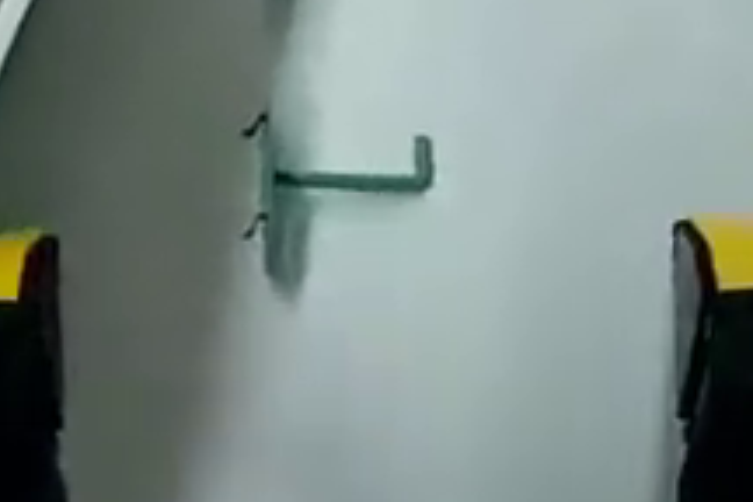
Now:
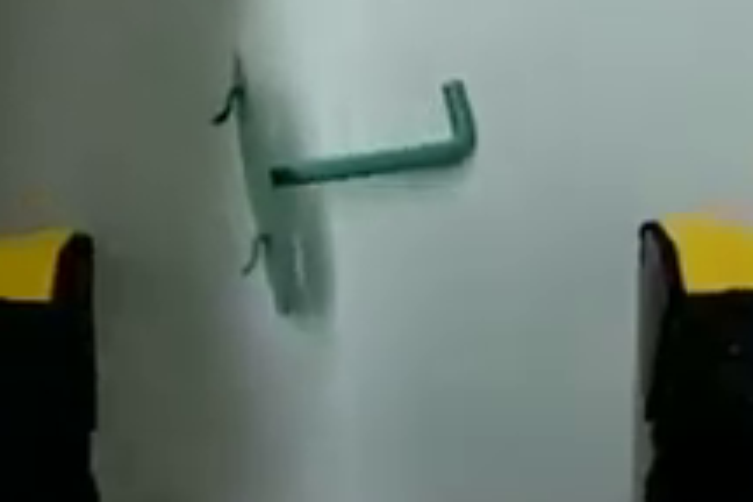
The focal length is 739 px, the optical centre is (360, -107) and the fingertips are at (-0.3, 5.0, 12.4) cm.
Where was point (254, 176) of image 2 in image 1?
[265, 173]
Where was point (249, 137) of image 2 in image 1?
[267, 147]
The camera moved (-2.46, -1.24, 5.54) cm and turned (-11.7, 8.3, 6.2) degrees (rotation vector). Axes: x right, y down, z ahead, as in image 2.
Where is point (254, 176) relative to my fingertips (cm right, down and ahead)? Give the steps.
In image 1: (265, 173)
Lens distortion: significant, but it mostly cancels in the depth
With the camera's turn undone = (265, 173) rotated by (11.7, -8.3, -6.2) degrees = (184, 30)
Shift in y = 30 - 176 = -146 px
Pixels from centre = 30 - (-107) = 137 px
Depth = (focal length × move down - pixels from centre × move ahead) / shift = (739 × (-1.24) - 137 × 5.54) / (-146) = (-916.36 - 758.98) / (-146) = -1675.34 / (-146) = 11.5 cm
Right of the camera ≈ -1.7 cm
Down from the camera ≈ 4.7 cm
Offset = (right, down, depth) - fingertips = (-1.7, 4.7, 11.5) - (-0.3, 5.0, 12.4) = (-1.4, -0.3, -0.9) cm
Between the fingers? yes
